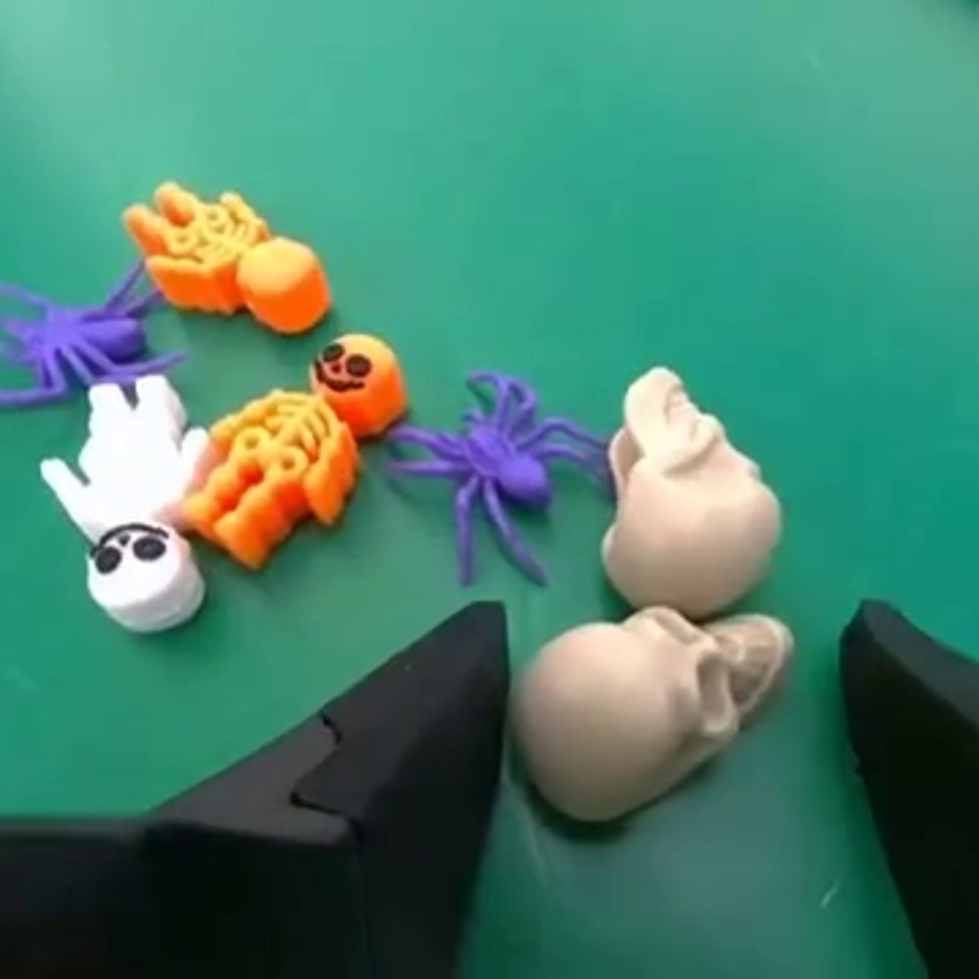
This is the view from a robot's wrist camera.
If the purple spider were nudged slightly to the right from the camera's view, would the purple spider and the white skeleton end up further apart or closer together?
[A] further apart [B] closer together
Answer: [A]
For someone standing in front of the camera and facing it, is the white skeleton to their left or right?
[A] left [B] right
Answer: [B]
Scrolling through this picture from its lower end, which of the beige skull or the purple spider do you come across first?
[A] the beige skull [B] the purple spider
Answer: [A]
